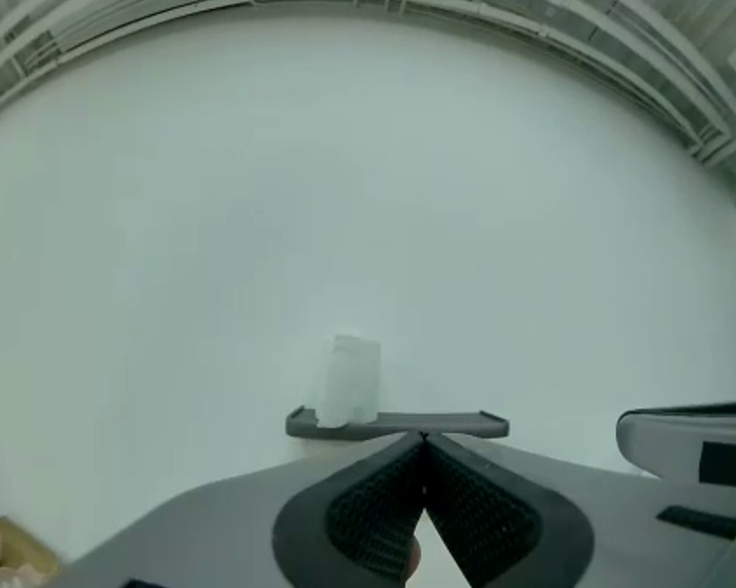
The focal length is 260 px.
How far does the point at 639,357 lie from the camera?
416 mm

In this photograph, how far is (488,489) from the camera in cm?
5.3

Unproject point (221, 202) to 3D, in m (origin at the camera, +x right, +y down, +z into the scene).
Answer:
(-0.299, -0.184, 0.506)

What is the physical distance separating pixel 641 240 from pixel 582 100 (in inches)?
31.04

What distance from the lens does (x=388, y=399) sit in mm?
391

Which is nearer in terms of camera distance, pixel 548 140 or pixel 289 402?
pixel 289 402

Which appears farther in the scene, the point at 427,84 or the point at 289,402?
the point at 427,84

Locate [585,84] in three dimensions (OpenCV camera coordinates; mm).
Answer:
(1075, -1152, 880)

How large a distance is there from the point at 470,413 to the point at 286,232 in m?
0.451

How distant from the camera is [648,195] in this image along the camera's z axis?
2.015ft

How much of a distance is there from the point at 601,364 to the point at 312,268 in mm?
620

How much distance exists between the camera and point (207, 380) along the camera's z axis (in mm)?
398

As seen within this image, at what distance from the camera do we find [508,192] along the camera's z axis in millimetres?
547

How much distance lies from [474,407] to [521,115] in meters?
0.891

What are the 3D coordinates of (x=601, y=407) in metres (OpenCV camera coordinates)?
(0.472, 0.238, 0.381)

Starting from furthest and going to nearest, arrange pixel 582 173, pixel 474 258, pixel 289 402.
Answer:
pixel 582 173 > pixel 474 258 > pixel 289 402

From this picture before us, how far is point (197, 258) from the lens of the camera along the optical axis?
46.5cm

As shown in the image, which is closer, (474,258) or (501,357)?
(501,357)

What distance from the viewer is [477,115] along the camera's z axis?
647mm

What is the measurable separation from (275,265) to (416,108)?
56.6 cm

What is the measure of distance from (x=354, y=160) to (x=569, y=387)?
65.2 cm

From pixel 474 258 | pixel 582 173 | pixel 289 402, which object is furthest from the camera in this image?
pixel 582 173

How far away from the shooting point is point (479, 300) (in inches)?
17.63
